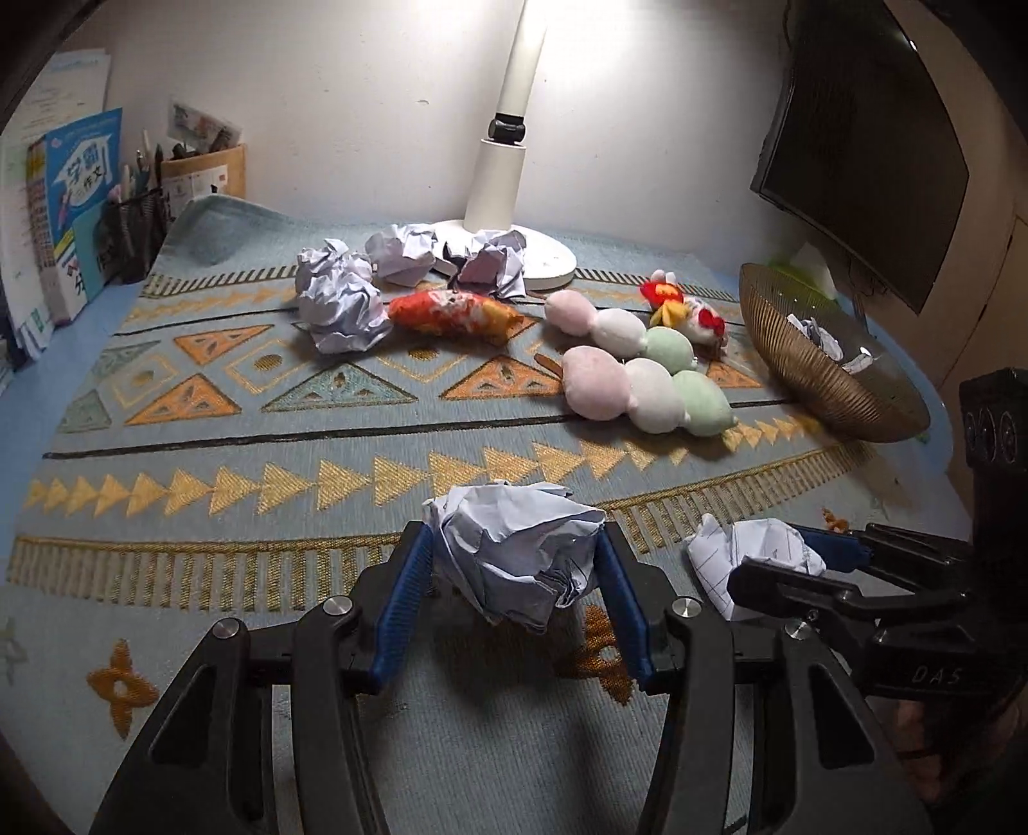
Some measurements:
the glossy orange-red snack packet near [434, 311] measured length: 79mm.
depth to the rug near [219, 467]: 150mm.
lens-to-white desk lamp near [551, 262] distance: 341mm.
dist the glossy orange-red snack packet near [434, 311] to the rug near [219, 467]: 148mm.
